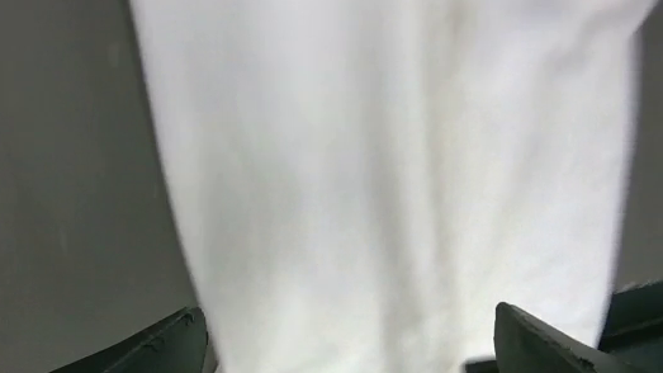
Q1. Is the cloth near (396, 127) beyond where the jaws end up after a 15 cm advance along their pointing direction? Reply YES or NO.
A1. NO.

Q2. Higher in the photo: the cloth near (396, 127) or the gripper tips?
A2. The cloth near (396, 127).

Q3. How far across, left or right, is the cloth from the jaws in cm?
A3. Right 2.0 cm.

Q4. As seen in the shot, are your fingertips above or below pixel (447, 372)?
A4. Above.

